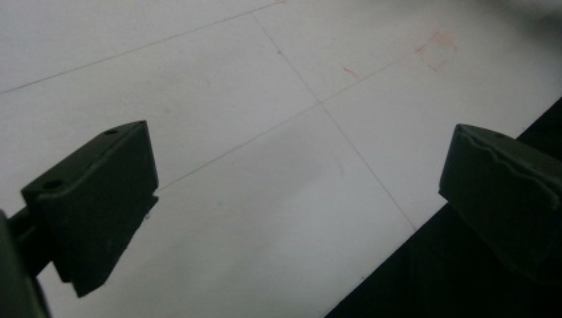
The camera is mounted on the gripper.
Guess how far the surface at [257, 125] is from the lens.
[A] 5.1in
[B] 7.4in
B
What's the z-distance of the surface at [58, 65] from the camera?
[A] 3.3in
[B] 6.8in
B
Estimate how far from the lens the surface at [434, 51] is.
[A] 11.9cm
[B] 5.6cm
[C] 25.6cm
C
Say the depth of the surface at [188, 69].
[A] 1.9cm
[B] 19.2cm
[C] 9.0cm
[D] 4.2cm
B
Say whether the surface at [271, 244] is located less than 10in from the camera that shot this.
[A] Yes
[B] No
A
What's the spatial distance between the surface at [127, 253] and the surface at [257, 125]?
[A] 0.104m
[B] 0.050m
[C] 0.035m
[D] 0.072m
A
